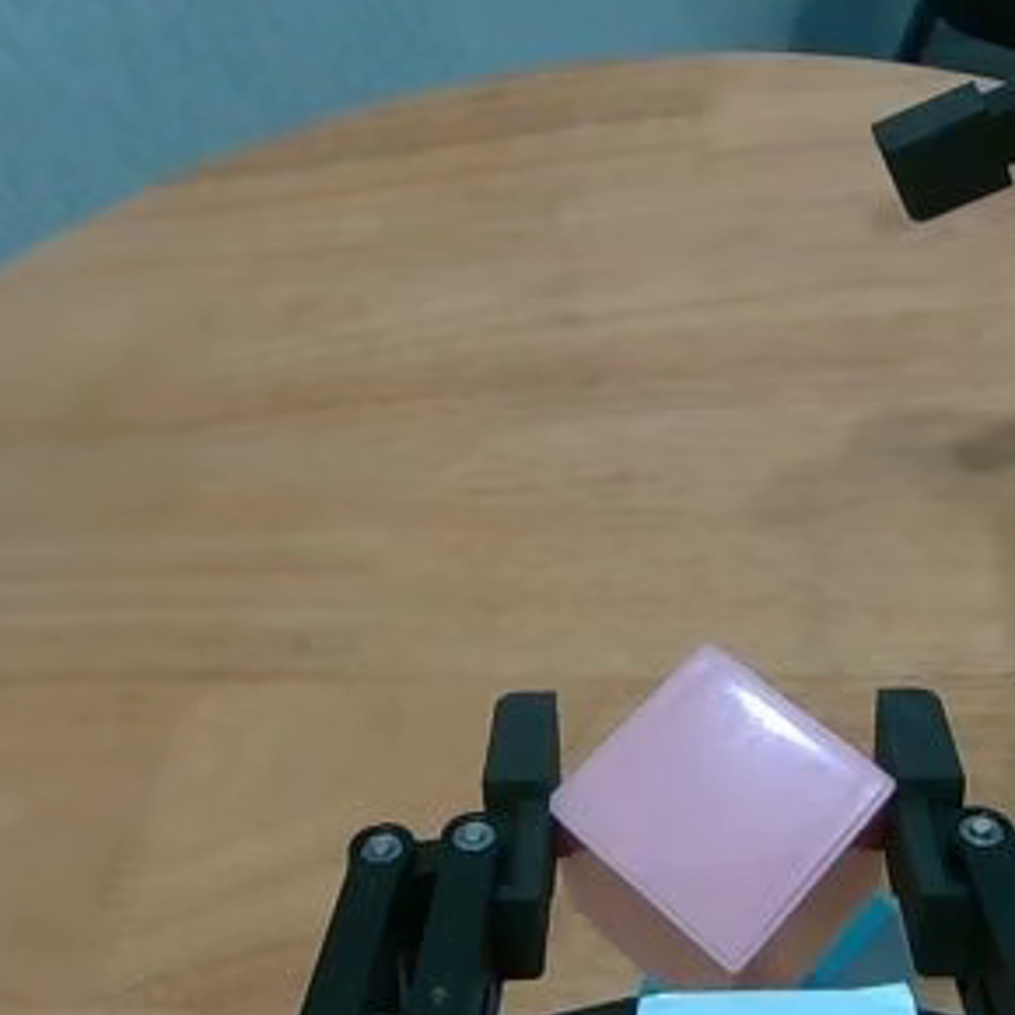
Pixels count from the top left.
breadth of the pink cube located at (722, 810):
3.6 centimeters
